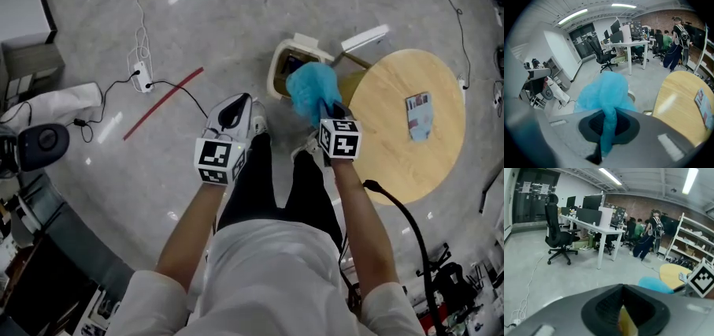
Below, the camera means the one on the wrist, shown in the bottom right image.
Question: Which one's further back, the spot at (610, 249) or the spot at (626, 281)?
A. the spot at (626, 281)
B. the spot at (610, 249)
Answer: B.

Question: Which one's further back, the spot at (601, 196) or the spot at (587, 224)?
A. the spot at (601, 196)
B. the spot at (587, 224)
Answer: B.

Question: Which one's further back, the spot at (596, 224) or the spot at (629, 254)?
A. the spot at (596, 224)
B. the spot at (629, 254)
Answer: B.

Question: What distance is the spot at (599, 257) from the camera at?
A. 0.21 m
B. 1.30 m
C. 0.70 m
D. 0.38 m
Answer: B.

